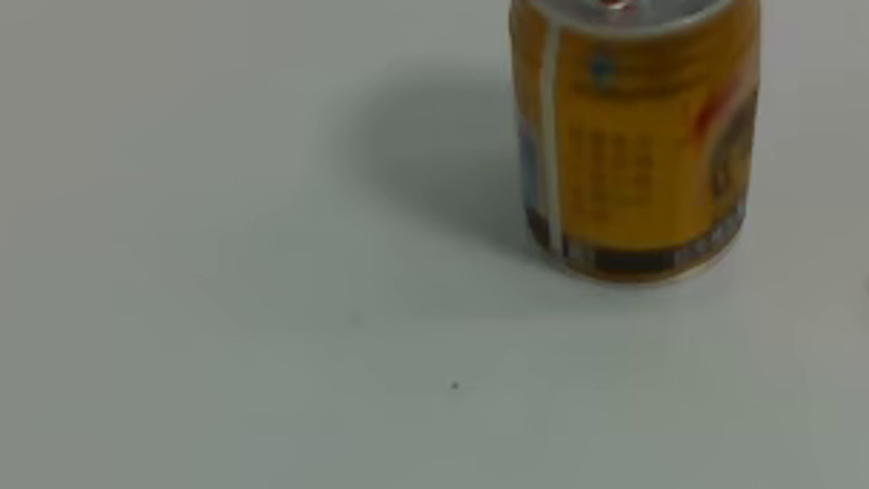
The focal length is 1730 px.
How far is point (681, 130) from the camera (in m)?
0.459
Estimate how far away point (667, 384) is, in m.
0.481
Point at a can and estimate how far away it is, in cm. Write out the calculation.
Position in the image: (633, 15)
Endpoints: (515, 81), (756, 81)
Span in pixels = 756 - 515 = 241 px
True span ≈ 6.4 cm
Distance from the camera = focal length * true span / span in pixels = 1730 * 6.4 / 241 = 45.9 cm
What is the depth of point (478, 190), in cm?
53.4
